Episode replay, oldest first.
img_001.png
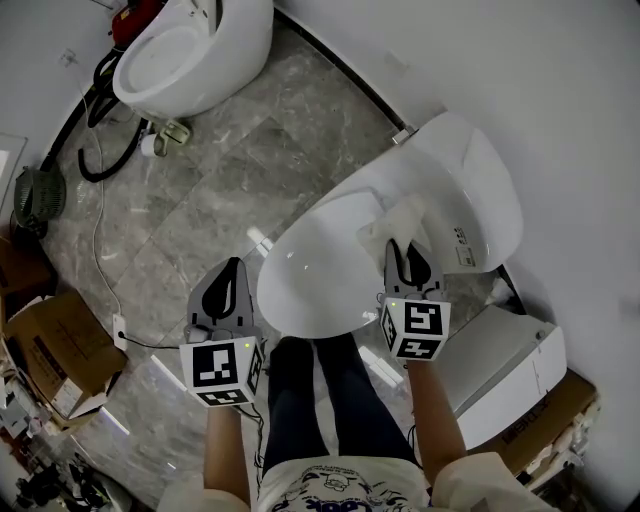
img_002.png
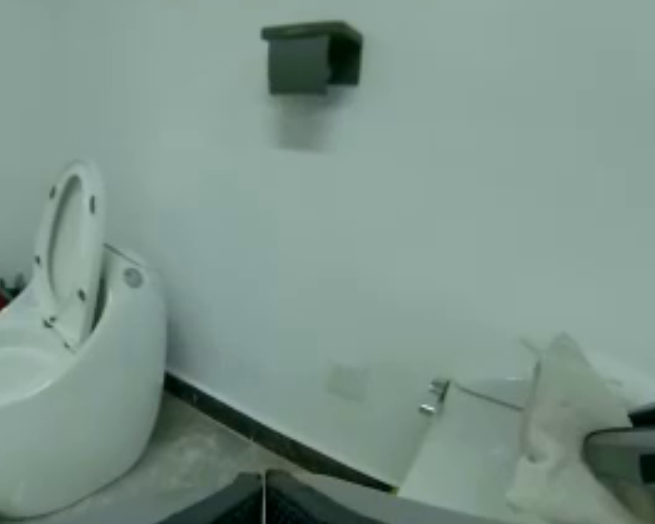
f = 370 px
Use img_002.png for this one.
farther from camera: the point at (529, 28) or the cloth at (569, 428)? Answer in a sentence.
Depth comparison of the point at (529, 28) and the cloth at (569, 428): the farther is the point at (529, 28).
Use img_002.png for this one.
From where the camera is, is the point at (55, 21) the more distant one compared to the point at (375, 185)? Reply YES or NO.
YES
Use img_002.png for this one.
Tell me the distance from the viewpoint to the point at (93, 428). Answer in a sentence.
By my estimate, the point at (93, 428) is 67.0 centimeters from the camera.
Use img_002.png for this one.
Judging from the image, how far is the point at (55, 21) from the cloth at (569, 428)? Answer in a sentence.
The point at (55, 21) and the cloth at (569, 428) sit about 165.6 centimeters from each other.
